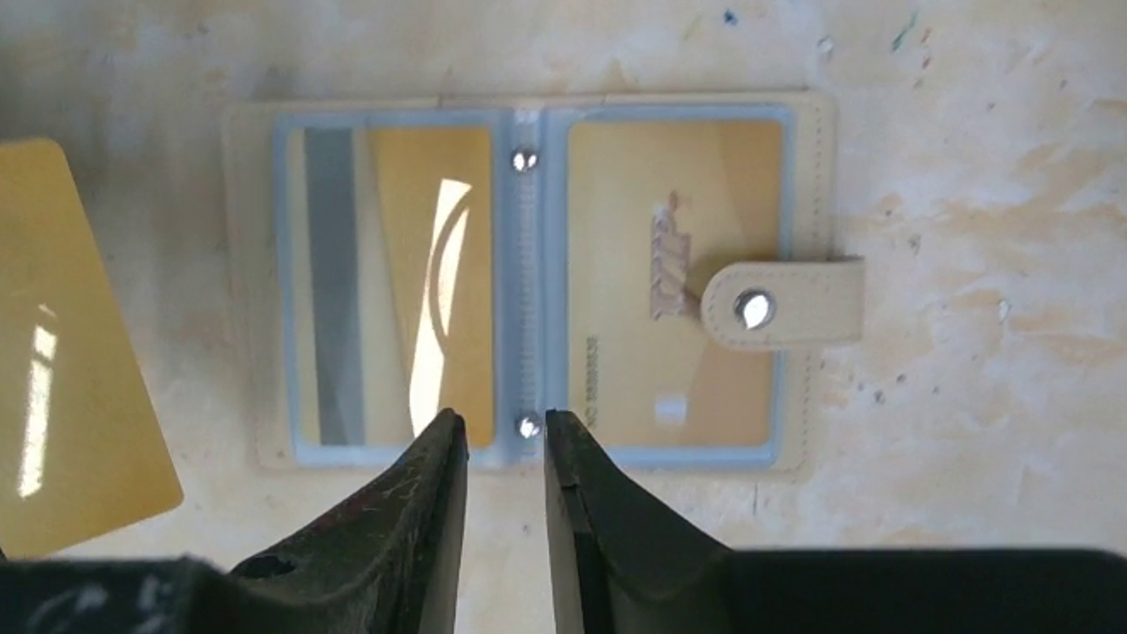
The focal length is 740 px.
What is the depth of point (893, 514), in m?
0.206
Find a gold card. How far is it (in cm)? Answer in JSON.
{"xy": [673, 181], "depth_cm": 18.8}
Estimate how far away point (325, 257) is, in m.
0.198
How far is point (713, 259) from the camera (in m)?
0.191
